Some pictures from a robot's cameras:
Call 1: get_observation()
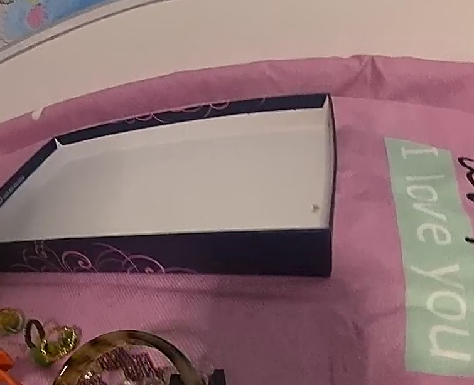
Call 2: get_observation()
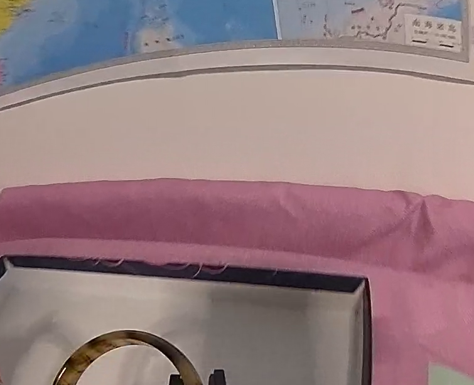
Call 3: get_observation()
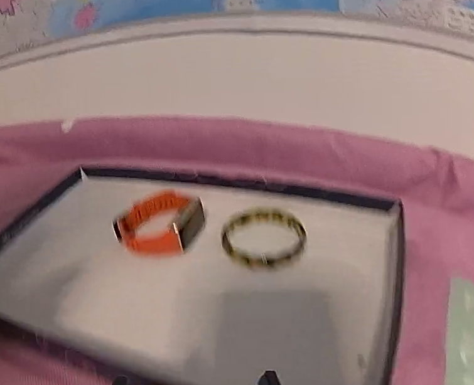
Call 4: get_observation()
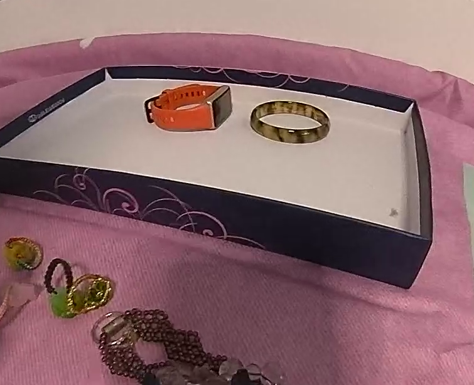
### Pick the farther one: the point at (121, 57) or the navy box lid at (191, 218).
the point at (121, 57)

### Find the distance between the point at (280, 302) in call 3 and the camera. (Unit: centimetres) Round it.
23 cm

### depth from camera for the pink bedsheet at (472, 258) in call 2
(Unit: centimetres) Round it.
26 cm

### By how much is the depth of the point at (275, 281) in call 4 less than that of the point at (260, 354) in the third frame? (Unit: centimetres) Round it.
3 cm

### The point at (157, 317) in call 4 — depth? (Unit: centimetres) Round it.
15 cm

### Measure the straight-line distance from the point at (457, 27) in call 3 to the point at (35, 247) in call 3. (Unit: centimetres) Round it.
41 cm

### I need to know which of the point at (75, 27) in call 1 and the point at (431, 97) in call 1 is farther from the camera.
the point at (75, 27) in call 1

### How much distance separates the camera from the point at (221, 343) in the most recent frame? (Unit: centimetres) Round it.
14 cm

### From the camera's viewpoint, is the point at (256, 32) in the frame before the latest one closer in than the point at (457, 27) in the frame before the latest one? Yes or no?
no

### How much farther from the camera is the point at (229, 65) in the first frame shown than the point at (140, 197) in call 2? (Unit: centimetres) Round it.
8 cm

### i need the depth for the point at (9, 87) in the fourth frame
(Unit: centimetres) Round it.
46 cm

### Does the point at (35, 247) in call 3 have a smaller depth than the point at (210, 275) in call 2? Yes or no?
no

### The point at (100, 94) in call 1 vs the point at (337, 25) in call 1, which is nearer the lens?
the point at (337, 25) in call 1

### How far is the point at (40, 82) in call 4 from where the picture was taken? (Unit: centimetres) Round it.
44 cm

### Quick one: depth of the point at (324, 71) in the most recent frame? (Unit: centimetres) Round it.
38 cm

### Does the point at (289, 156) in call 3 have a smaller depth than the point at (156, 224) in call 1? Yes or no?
no

